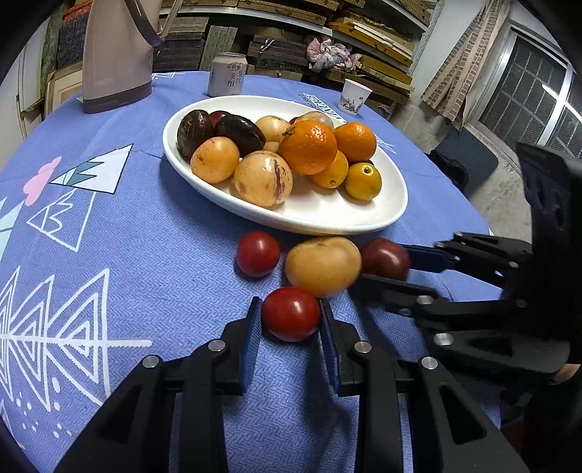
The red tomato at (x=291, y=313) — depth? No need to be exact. 0.10 m
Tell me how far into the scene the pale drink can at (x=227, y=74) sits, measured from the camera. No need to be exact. 0.29 m
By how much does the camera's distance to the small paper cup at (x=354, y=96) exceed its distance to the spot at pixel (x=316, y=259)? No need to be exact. 0.31 m
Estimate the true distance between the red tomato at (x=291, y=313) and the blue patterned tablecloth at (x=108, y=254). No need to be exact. 0.13 m
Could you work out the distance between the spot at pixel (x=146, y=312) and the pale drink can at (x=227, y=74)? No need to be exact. 0.38 m
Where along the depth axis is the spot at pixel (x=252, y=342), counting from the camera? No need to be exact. 0.09 m
